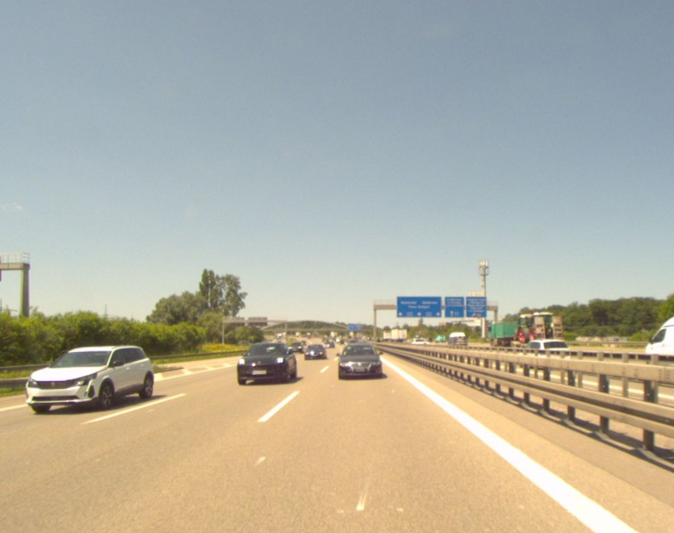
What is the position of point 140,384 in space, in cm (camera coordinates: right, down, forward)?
(-571, 352, 1622)

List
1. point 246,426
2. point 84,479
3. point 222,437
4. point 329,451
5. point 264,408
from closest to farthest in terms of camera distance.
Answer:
point 84,479 < point 329,451 < point 222,437 < point 246,426 < point 264,408

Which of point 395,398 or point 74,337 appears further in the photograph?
point 74,337

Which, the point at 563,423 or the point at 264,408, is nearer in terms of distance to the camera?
the point at 563,423

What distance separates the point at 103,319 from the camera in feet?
172

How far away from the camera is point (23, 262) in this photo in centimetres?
5576

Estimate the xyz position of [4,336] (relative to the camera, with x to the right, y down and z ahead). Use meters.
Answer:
(-24.65, 5.44, 42.29)

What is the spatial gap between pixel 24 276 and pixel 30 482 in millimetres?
55179

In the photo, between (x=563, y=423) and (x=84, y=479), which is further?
(x=563, y=423)

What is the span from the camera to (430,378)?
865 inches

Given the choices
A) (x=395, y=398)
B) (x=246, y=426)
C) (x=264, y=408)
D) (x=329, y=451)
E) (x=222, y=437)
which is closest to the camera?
(x=329, y=451)

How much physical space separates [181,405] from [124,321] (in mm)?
44942

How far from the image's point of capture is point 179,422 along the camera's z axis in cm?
1193

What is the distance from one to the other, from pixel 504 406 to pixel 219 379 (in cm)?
1638

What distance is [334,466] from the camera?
283 inches

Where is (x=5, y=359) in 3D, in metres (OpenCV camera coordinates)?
(-24.19, 6.97, 41.31)

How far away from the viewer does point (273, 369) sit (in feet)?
68.2

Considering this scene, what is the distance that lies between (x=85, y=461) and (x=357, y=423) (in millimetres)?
4971

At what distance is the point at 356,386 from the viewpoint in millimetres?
19575

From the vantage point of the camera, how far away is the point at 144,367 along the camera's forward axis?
54.7 ft

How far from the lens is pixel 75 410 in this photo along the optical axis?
49.1 ft

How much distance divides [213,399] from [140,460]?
347 inches

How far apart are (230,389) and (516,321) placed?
44.6m
